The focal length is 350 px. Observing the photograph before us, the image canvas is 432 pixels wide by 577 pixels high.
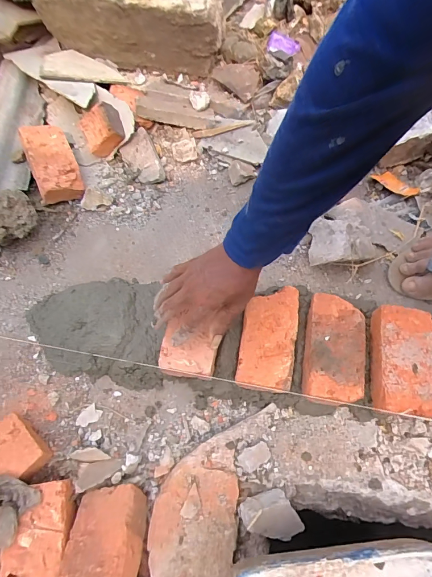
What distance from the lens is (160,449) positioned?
0.514m

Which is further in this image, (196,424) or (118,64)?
(118,64)

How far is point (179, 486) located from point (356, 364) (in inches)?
11.35

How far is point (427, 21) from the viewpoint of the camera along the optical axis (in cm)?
21.7

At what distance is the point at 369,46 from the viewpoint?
0.818ft

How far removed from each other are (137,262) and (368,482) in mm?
514

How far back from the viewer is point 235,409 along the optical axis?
0.546 m

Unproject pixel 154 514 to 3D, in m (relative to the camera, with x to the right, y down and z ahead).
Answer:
(-0.076, 0.282, 0.443)

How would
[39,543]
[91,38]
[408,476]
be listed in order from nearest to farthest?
[39,543], [408,476], [91,38]

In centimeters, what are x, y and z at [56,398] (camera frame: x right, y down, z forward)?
(-25.0, 17.2, 55.4)

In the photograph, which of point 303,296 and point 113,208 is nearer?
point 303,296

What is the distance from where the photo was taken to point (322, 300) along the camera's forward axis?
54.3 cm

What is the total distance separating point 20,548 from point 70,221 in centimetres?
53.6

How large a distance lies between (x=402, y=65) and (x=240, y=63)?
2.516 feet

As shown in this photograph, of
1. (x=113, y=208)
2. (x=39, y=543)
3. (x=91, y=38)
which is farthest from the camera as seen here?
(x=91, y=38)

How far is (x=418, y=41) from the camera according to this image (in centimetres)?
22.8

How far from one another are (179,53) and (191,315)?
72.4cm

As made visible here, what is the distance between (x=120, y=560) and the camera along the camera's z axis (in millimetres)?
392

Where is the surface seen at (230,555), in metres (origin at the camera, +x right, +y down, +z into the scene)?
(0.018, 0.322, 0.428)

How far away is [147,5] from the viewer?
2.517 feet

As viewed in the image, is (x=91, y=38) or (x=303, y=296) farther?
(x=91, y=38)

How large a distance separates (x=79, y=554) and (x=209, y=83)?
0.962m

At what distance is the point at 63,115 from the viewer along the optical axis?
83.9 centimetres
